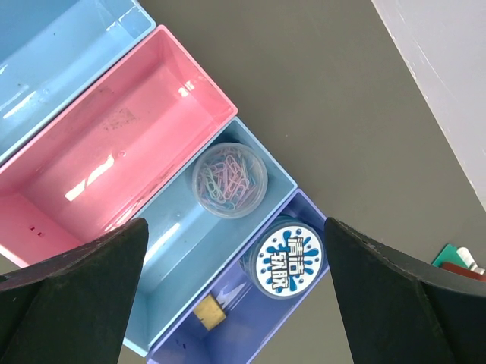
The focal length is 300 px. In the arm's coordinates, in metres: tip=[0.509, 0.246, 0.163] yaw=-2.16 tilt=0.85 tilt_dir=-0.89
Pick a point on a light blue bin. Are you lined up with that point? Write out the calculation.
Light blue bin: at (45, 53)
Where the gripper would land if it went straight down: (200, 202)
Error right in the image ≈ -0.113 m
Error up in the image ≈ 0.115 m
Image right, in the arm's axes = (cos(yaw), sin(yaw)) = (cos(-2.16), sin(-2.16)) = (-0.556, -0.831)
Image up, in the arm's axes = (-sin(yaw), cos(yaw)) = (0.831, -0.556)
Move = error right * image right + error up * image up = -0.113 * (-0.556, -0.831) + 0.115 * (0.831, -0.556) = (0.158, 0.030) m
Goal = tip + move = (0.509, 0.246) + (0.158, 0.030) = (0.667, 0.276) m
Length of the move = sqrt(0.158^2 + 0.030^2) = 0.161 m
Lined up (within 0.02 m)? 0.161 >= 0.02, so no
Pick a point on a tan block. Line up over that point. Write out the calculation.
Tan block: at (209, 311)
Where the gripper would land if it went straight down: (200, 202)
Error right in the image ≈ 0.017 m
Error up in the image ≈ -0.110 m
Image right, in the arm's axes = (cos(yaw), sin(yaw)) = (cos(-2.16), sin(-2.16)) = (-0.556, -0.831)
Image up, in the arm's axes = (-sin(yaw), cos(yaw)) = (0.831, -0.556)
Move = error right * image right + error up * image up = 0.017 * (-0.556, -0.831) + (-0.110) * (0.831, -0.556) = (-0.101, 0.047) m
Goal = tip + move = (0.509, 0.246) + (-0.101, 0.047) = (0.408, 0.293) m
Length of the move = sqrt((-0.101)^2 + 0.047^2) = 0.111 m
Already lined up (within 0.02 m)? 0.111 >= 0.02, so no
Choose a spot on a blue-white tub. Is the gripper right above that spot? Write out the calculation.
Blue-white tub: at (289, 256)
Where the gripper would land if it went straight down: (200, 202)
Error right in the image ≈ 0.067 m
Error up in the image ≈ -0.042 m
Image right, in the arm's axes = (cos(yaw), sin(yaw)) = (cos(-2.16), sin(-2.16)) = (-0.556, -0.831)
Image up, in the arm's axes = (-sin(yaw), cos(yaw)) = (0.831, -0.556)
Move = error right * image right + error up * image up = 0.067 * (-0.556, -0.831) + (-0.042) * (0.831, -0.556) = (-0.072, -0.032) m
Goal = tip + move = (0.509, 0.246) + (-0.072, -0.032) = (0.437, 0.214) m
Length of the move = sqrt((-0.072)^2 + (-0.032)^2) = 0.079 m
Lined up (within 0.02 m)? 0.079 >= 0.02, so no
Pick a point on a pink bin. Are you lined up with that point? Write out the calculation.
Pink bin: at (113, 152)
Where the gripper would land if it went straight down: (200, 202)
Error right in the image ≈ -0.065 m
Error up in the image ≈ 0.040 m
Image right, in the arm's axes = (cos(yaw), sin(yaw)) = (cos(-2.16), sin(-2.16)) = (-0.556, -0.831)
Image up, in the arm's axes = (-sin(yaw), cos(yaw)) = (0.831, -0.556)
Move = error right * image right + error up * image up = -0.065 * (-0.556, -0.831) + 0.040 * (0.831, -0.556) = (0.069, 0.032) m
Goal = tip + move = (0.509, 0.246) + (0.069, 0.032) = (0.578, 0.278) m
Length of the move = sqrt(0.069^2 + 0.032^2) = 0.076 m
Lined up (within 0.02 m)? 0.076 >= 0.02, so no
